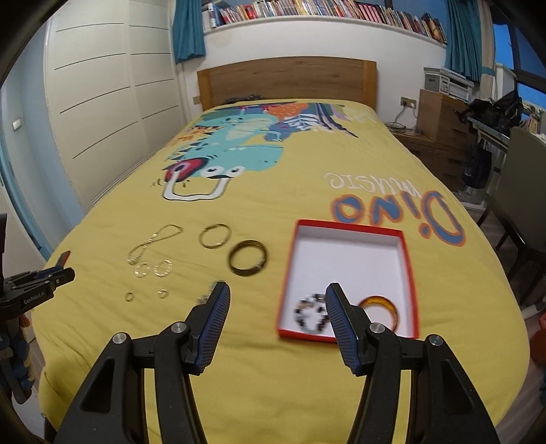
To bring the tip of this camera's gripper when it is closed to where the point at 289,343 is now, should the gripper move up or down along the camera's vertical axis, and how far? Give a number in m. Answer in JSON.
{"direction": "down", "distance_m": 0.114}

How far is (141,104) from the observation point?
1.131m

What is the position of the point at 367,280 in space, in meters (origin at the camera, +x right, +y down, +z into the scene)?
(0.151, 0.080, 0.324)

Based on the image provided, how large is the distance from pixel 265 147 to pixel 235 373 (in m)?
0.799

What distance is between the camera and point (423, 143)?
1252 millimetres

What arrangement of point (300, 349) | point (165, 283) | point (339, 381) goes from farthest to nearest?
point (165, 283) → point (300, 349) → point (339, 381)

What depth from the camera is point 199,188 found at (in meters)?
0.590

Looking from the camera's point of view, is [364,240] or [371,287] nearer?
[371,287]

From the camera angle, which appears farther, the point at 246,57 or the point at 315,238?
the point at 246,57

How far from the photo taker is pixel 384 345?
0.208ft

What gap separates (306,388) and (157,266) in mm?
359

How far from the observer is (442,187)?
21.27 inches

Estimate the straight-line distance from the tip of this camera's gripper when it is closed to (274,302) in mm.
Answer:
196

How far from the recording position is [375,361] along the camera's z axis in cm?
5.7

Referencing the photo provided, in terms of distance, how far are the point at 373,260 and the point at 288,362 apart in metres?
0.229

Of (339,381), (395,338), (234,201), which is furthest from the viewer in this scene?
(234,201)

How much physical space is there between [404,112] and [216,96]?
5.674ft

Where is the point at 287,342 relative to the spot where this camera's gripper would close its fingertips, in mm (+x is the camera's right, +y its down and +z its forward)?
(13, 113, 131)

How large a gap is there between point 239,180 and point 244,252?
0.285 metres

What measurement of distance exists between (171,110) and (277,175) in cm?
165.5

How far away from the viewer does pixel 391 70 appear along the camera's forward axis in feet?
3.926

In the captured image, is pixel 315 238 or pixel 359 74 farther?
pixel 359 74

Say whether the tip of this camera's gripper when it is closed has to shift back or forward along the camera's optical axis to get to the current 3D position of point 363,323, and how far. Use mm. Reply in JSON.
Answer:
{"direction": "back", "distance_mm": 51}

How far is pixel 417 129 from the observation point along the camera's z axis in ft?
4.563

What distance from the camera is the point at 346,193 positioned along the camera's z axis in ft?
1.671

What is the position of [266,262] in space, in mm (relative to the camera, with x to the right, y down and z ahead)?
(-19, 53, 369)

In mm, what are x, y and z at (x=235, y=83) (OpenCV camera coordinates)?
(-370, -1308, 1474)
